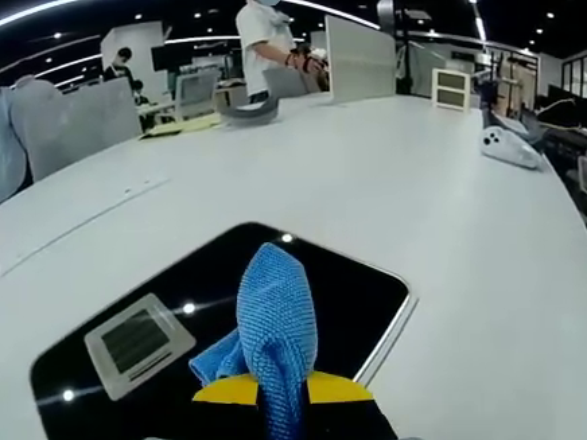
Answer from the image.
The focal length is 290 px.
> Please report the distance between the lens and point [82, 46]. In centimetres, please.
402.5 centimetres
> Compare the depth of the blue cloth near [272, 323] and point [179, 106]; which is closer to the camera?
The blue cloth near [272, 323]
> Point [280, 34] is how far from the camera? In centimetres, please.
143.0 centimetres
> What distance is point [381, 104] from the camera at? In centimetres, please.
105.0 centimetres
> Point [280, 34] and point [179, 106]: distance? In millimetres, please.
1275 millimetres
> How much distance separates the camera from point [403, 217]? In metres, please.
0.264 metres
